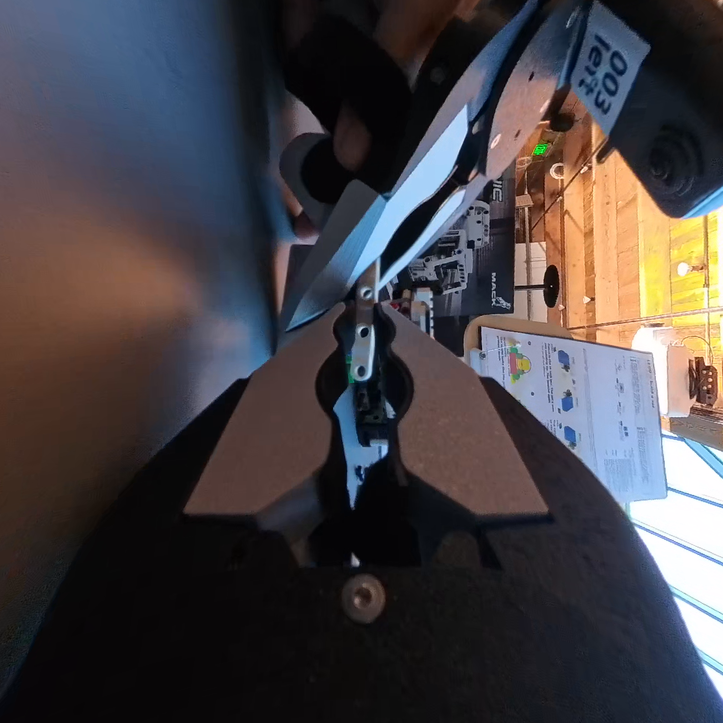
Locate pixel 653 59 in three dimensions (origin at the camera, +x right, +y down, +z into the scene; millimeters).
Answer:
(96, -100, 115)

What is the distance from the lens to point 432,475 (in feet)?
0.233

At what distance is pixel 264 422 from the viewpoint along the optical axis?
0.083m

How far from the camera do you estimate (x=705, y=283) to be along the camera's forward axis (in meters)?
3.582

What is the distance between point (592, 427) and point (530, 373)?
16.0 centimetres

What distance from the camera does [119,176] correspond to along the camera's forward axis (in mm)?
80

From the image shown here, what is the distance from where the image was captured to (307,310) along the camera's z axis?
0.146m

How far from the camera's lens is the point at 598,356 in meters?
0.681

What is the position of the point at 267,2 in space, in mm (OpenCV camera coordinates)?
(-40, -151, 148)

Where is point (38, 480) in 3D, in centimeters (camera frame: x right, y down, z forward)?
(-5.5, 2.0, 6.5)

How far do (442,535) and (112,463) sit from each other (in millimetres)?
69

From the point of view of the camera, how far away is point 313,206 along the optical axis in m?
0.141

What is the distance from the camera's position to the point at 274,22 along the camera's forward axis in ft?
0.512

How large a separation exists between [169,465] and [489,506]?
6.2cm

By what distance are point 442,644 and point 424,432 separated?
1.54 inches

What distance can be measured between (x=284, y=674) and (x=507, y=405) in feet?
0.216

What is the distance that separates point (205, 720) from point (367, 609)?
0.071 ft

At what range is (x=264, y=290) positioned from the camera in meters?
0.146
